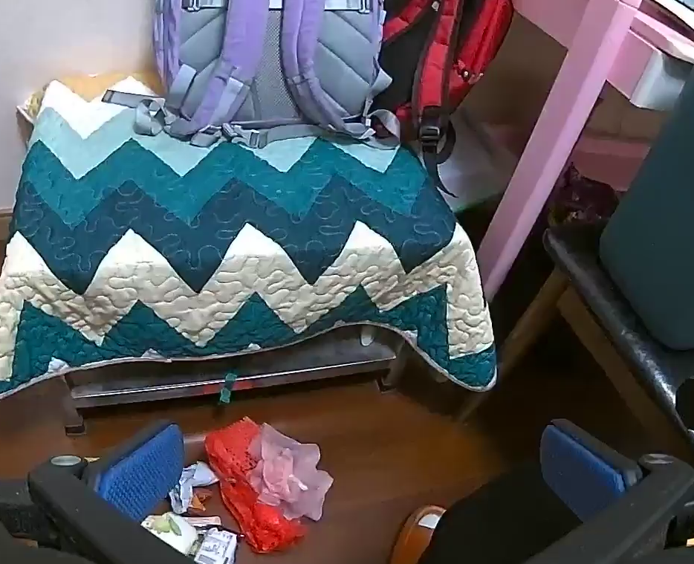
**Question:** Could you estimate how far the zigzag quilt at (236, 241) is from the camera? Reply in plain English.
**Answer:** It's about 63.2 centimeters away.

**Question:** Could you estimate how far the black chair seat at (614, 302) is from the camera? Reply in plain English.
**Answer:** It's 59.7 centimeters away.

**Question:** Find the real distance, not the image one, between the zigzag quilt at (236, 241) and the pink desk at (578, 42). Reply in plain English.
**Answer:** About 47.2 centimeters, straight-line.

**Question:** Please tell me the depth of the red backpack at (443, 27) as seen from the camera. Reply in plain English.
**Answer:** Its depth is about 76.3 centimeters.

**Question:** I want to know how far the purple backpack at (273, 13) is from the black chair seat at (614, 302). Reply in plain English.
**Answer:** Estimated: 59.5 centimeters.

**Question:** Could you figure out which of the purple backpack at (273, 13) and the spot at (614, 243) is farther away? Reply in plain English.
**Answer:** That would be the purple backpack at (273, 13).

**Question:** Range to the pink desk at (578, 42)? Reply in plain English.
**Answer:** The camera is 58.5 centimeters from the pink desk at (578, 42).

